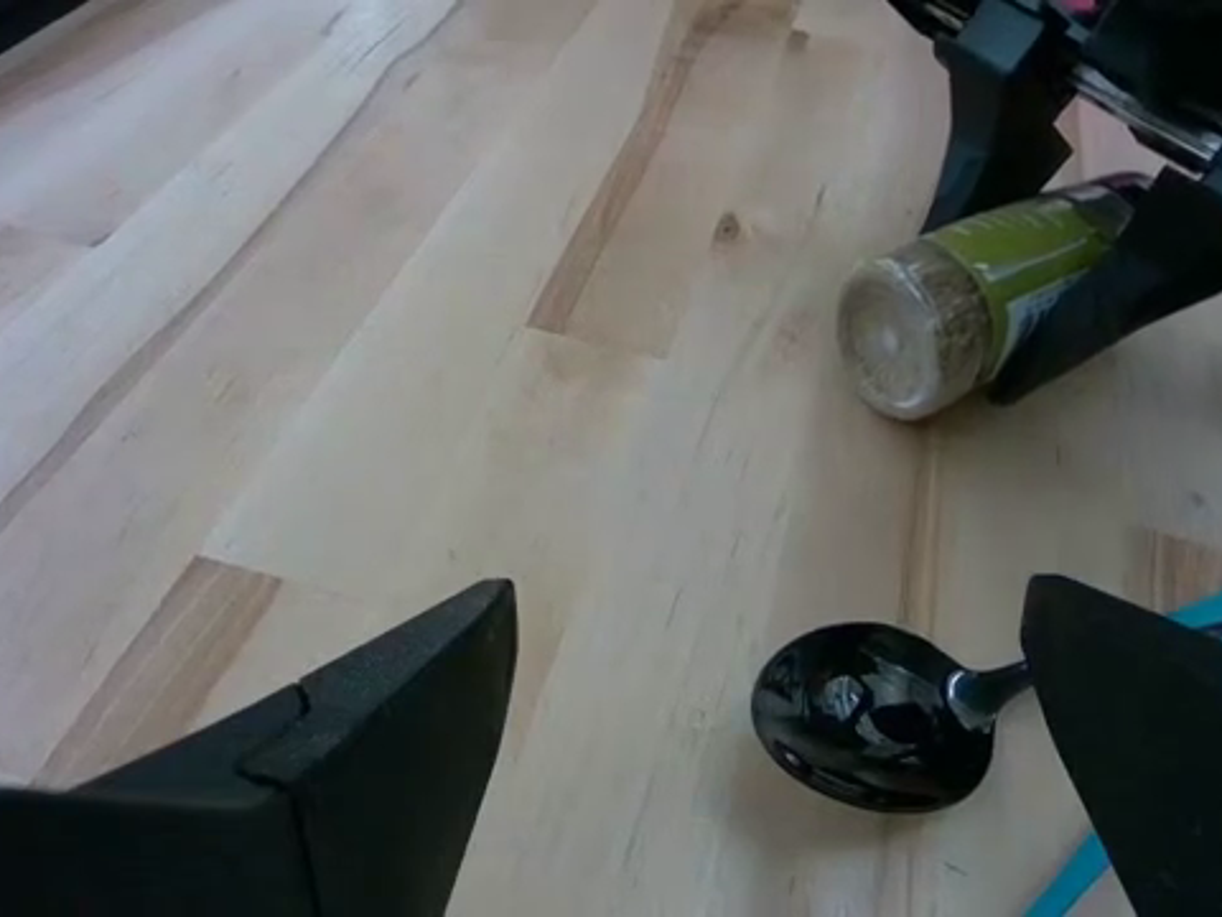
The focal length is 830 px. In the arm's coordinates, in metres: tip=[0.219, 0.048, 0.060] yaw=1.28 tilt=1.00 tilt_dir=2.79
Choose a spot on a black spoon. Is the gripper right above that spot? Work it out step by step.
Black spoon: pixel (877, 719)
Going straight down, the gripper lands at: (713, 782)
Error right in the picture: about 0.029 m
Error up in the picture: about 0.005 m
Picture right, in the arm's axes = (cos(yaw), sin(yaw)) = (cos(1.28), sin(1.28)) = (0.287, 0.958)
Picture up, in the arm's axes = (-sin(yaw), cos(yaw)) = (-0.958, 0.287)
Move = error right * picture right + error up * picture up = 0.029 * (0.287, 0.958) + 0.005 * (-0.958, 0.287) = (0.004, 0.029) m
New position = tip + move = (0.219, 0.048) + (0.004, 0.029) = (0.223, 0.077) m
Length of the move = sqrt(0.004^2 + 0.029^2) = 0.029 m
Lined up (within 0.02 m)? 0.029 >= 0.02, so no
